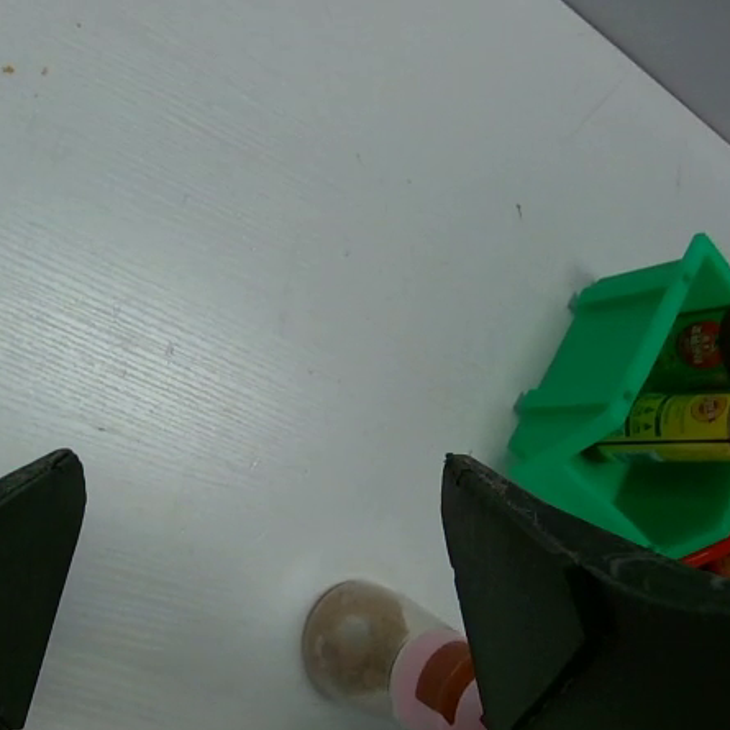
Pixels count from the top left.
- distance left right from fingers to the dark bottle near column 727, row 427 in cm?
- 24.5 cm to the right
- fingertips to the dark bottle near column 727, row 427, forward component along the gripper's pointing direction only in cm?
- 12.5 cm
